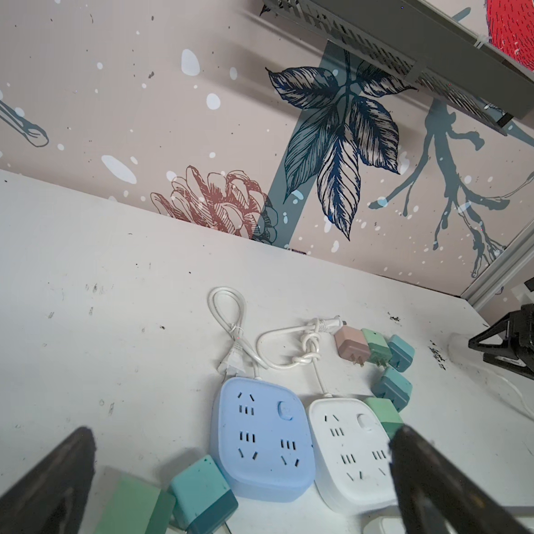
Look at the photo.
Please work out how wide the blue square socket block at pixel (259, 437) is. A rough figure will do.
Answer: 10 cm.
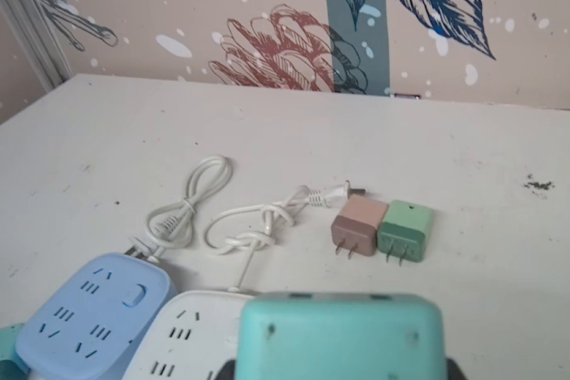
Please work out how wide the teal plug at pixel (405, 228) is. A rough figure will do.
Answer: 4 cm.
